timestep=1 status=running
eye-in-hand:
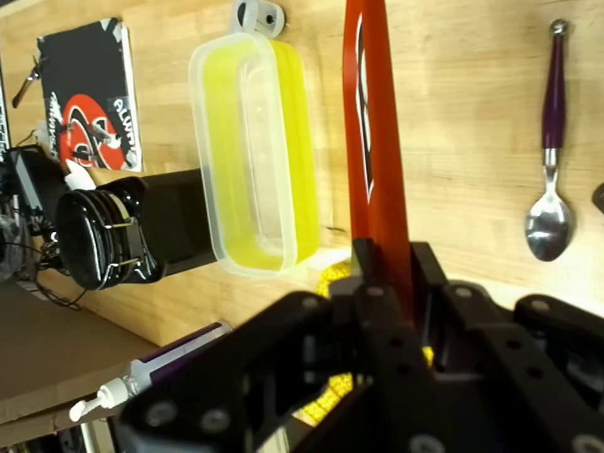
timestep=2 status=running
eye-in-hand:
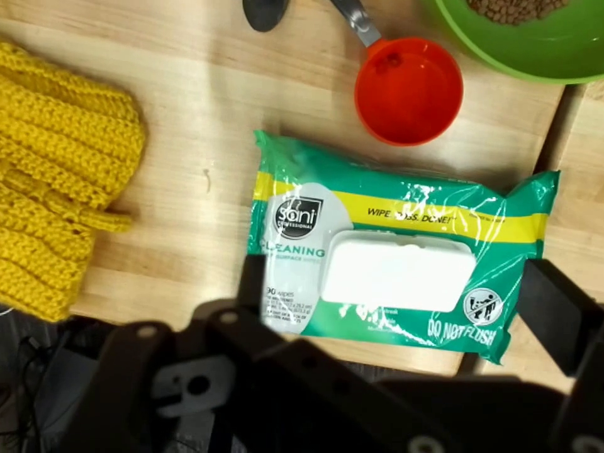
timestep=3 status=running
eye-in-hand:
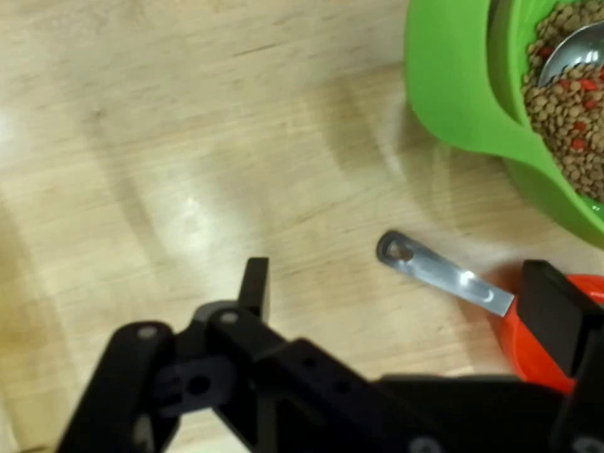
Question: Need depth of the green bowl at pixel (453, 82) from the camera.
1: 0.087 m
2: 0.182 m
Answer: 2

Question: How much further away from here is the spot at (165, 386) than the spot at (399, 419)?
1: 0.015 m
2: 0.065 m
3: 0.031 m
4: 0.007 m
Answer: 3

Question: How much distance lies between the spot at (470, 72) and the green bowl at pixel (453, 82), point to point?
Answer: 0.007 m

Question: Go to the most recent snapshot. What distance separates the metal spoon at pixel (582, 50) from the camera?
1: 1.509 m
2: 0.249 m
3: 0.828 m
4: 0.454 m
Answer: 2

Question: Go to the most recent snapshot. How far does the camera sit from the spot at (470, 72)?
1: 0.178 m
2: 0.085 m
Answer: 1

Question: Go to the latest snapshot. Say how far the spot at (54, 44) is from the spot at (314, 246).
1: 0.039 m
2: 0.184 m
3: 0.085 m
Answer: 2

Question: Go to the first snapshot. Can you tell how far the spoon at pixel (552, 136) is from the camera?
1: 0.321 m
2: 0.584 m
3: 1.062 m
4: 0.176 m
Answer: 1

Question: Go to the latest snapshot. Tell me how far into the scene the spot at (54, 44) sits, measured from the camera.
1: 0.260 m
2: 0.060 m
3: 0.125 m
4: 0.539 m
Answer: 1

